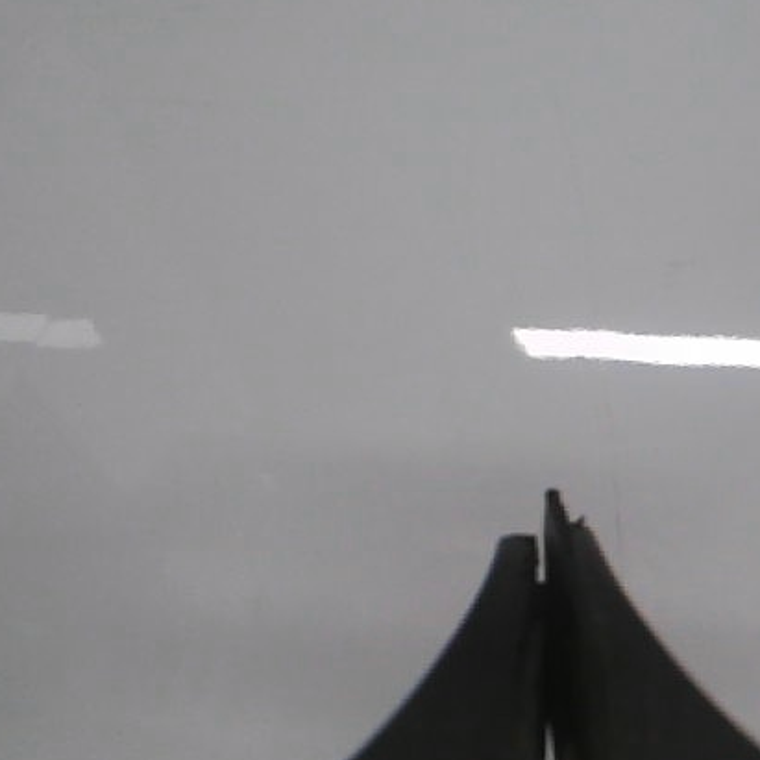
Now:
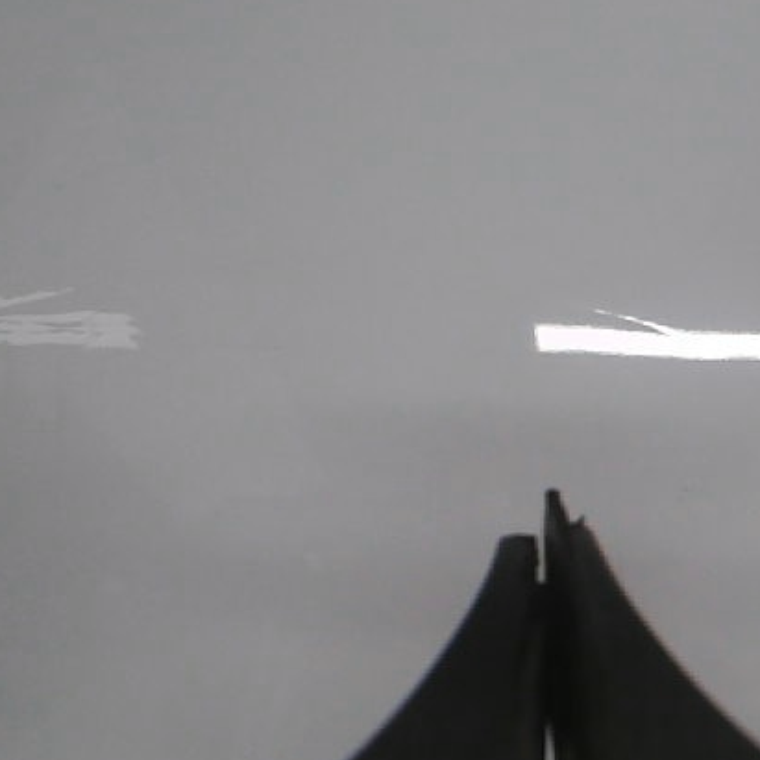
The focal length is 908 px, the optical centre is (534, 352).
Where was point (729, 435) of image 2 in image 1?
[726, 199]
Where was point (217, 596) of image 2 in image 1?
[130, 385]
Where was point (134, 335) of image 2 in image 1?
[37, 88]
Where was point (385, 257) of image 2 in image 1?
[330, 0]
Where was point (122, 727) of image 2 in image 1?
[16, 540]
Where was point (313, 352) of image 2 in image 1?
[246, 107]
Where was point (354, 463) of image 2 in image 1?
[292, 233]
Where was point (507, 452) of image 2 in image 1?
[470, 220]
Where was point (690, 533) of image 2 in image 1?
[681, 309]
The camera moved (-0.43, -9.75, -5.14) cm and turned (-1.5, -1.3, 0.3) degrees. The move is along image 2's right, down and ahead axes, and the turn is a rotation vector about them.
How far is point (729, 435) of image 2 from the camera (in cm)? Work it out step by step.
Same point in image 1: (726, 199)
Lens distortion: small
With the camera's turn undone = (726, 199) rotated by (1.5, 1.3, -0.3) degrees = (748, 173)
Shift in y = 173 - 435 = -262 px
Pixels from centre = 173 - 352 = -179 px
Depth = (focal length · move down - pixels from centre · move ahead) / shift = (908 · (-9.75) - (-179) · (-5.14)) / (-262) = (-8853 - 920.06) / (-262) = -9773.06 / (-262) = 37.3 cm
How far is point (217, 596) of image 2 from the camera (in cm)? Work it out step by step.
Same point in image 1: (130, 385)
Lens distortion: small
With the camera's turn undone = (130, 385) rotated by (1.5, 1.3, -0.3) degrees = (155, 363)
Shift in y = 363 - 596 = -233 px
Pixels from centre = 363 - 352 = 11 px
Depth = (focal length · move down - pixels from centre · move ahead) / shift = (908 · (-9.75) - 11 · (-5.14)) / (-233) = (-8853 - (-56.54)) / (-233) = -8796.46 / (-233) = 37.8 cm
